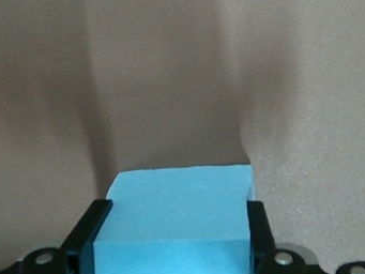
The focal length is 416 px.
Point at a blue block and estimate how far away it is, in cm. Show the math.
Pixel: (169, 247)
Endpoints: (94, 249), (251, 249)
Size in the image = 251 − 94 = 157 px
Real size ≈ 4.8 cm
Depth = focal length × real size / size in the image = 416 × 4.8 / 157 = 12.7 cm
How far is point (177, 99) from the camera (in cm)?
17.8
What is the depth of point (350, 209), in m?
0.18
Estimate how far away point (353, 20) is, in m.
0.17
